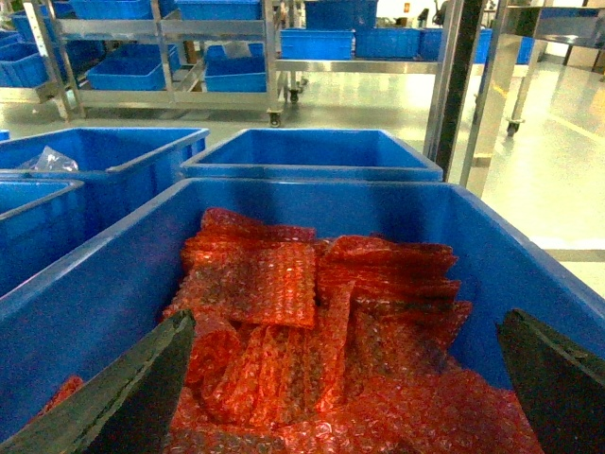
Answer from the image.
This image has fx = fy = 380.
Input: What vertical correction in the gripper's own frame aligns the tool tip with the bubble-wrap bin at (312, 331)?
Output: 16.7cm down.
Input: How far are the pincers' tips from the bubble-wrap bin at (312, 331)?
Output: 23.5cm.
